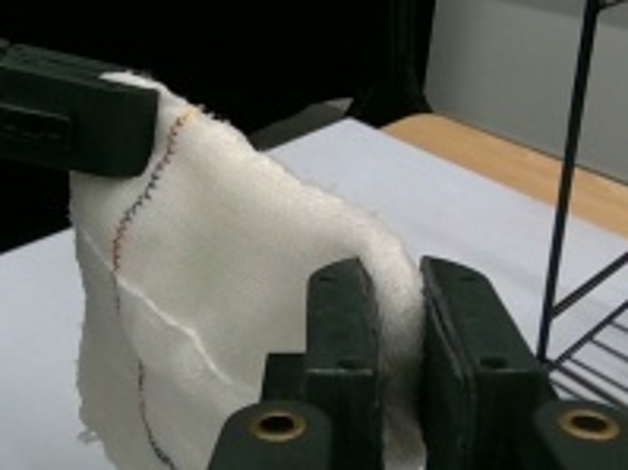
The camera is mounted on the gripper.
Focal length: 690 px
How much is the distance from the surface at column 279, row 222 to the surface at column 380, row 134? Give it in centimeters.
About 46.6 centimetres.
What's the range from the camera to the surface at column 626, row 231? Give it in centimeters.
About 48.3 centimetres.
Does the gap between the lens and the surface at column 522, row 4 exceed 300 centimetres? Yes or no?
No.
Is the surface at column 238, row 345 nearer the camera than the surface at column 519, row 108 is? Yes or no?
Yes.
